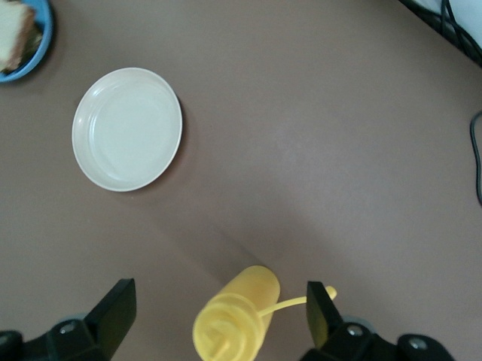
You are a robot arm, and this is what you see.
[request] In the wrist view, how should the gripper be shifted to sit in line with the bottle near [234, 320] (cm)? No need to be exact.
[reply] Right by 0 cm and down by 7 cm.
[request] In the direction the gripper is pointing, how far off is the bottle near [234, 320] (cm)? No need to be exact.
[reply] 8 cm.
